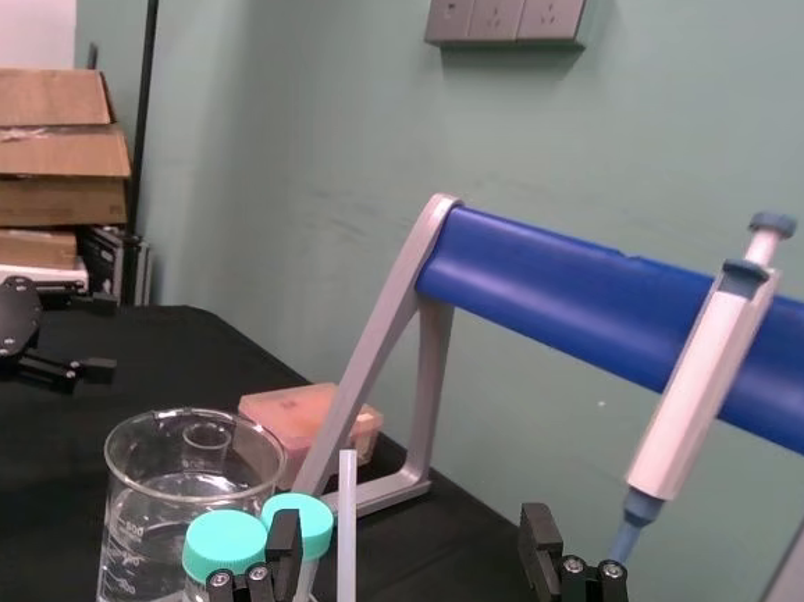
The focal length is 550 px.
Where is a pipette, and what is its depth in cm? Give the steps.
Pixel: (739, 298)
Opposite edges: (672, 374), (724, 399)
Apparent span = sqrt((724 - 672)**2 + (399 - 374)**2) = 58 px
Real span ~ 2.5 cm
Depth = focal length * real span / apparent span = 550 * 2.5 / 58 = 23.7 cm
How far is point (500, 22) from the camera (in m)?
0.764
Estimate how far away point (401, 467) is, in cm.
56.7
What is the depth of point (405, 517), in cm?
48.7
